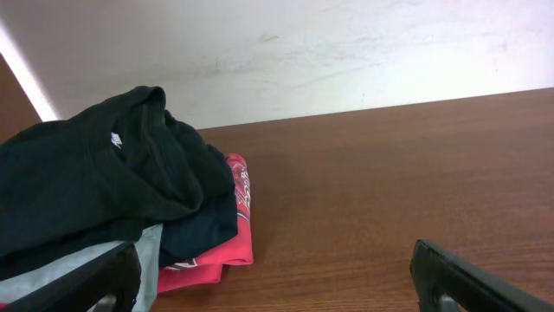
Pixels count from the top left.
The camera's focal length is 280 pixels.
How far do you have to raise or lower the gripper, in its own frame, to point straight at the cloth seen at [199, 271] in metres? Just the number. Positive means down. Answer: 0.155
How far do I shift left or right to line up with the cloth seen at [199, 271] in metres? Just the number. Use signs: + is right. Answer: -0.078
The cloth seen at [199, 271] — how far ahead of the fingertips along the approach axis in metres? Just the number. Answer: 0.130
